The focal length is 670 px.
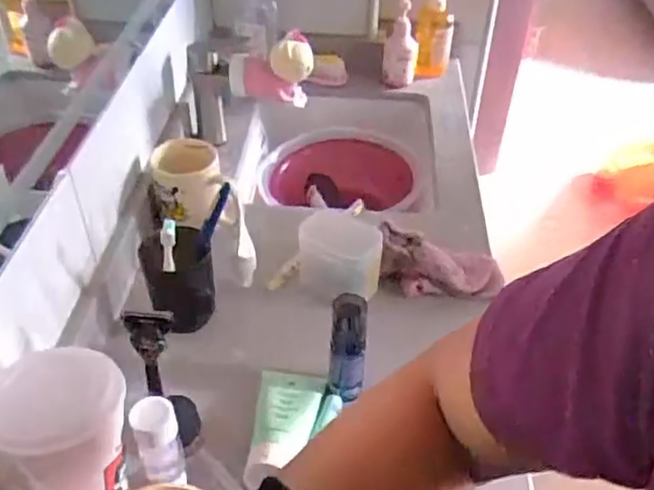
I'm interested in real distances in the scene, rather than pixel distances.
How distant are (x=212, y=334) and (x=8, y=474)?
1.079 ft

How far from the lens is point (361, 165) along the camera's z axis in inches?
45.90

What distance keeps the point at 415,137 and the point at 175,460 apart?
82.9 centimetres

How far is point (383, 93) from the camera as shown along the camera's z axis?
3.927 ft

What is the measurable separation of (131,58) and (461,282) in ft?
1.776

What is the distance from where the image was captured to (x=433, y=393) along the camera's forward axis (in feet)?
1.240

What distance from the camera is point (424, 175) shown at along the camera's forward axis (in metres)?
1.221

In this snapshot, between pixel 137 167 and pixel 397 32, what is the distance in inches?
22.93

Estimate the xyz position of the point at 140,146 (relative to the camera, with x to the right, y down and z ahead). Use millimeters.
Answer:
(-261, -139, 943)

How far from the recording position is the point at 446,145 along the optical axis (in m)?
1.279

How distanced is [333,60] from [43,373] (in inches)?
31.91

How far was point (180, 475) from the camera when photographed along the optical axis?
1.791 ft

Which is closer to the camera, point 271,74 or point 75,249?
point 75,249

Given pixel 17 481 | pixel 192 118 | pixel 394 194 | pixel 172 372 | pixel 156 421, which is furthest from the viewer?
pixel 394 194

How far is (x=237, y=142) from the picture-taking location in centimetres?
109.3

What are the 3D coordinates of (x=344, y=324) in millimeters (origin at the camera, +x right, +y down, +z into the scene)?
(16, 73, 611)

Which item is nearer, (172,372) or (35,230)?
(35,230)

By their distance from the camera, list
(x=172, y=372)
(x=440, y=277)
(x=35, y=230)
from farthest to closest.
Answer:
(x=440, y=277), (x=172, y=372), (x=35, y=230)

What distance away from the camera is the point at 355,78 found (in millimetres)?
1173

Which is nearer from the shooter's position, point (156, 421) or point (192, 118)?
point (156, 421)

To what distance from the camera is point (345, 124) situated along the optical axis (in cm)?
115.8

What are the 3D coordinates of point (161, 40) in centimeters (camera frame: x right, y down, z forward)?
(-23.6, -29.2, 96.1)

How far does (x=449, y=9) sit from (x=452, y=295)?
0.657 m
